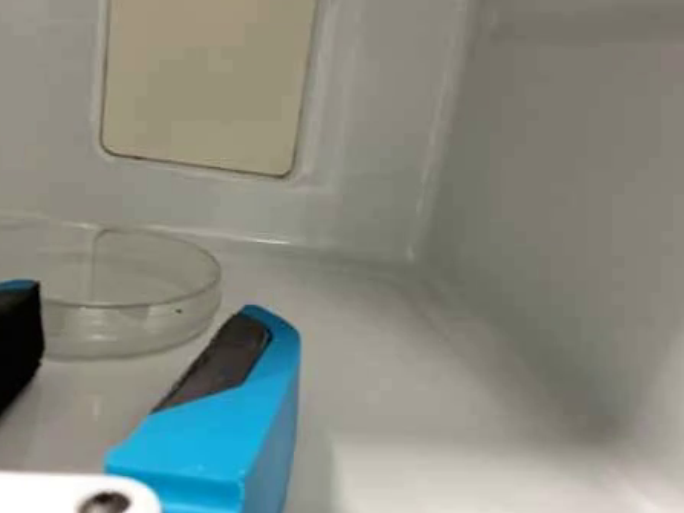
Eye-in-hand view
the point at (644, 115) to the point at (502, 123) dist (inches) = 4
the point at (280, 104) ↔ the point at (644, 300) distance (inches) = 8
the point at (16, 86) z-depth (inches) = 13
estimated depth of the point at (644, 115) (inches) = 9
distance from the point at (594, 449) to the point at (16, 86) (inches) = 11
the point at (470, 40) distance from viewpoint (inches) = 13
greater camera distance (the point at (502, 123), the point at (644, 300)) = point at (502, 123)
viewer distance to the point at (594, 449) (inches) = 8
